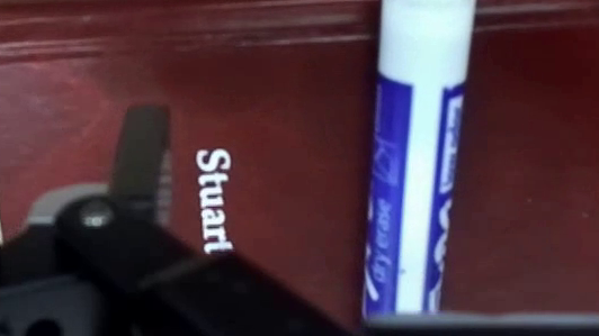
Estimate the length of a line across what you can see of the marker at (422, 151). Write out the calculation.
Physical size ≈ 1.7 cm
Endpoints: (373, 148), (455, 154)
Size in the image = √((455 - 373)² + (154 - 148)²) = 82 px
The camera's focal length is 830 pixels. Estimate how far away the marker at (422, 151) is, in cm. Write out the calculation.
Depth = focal length · physical size / size in the image = 830 · 1.7 / 82 = 17.2 cm
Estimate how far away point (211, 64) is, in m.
0.184
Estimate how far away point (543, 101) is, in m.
0.187
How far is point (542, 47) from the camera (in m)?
0.183
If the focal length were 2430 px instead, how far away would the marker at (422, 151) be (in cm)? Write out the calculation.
Depth = focal length · physical size / size in the image = 2430 · 1.7 / 82 = 50.4 cm
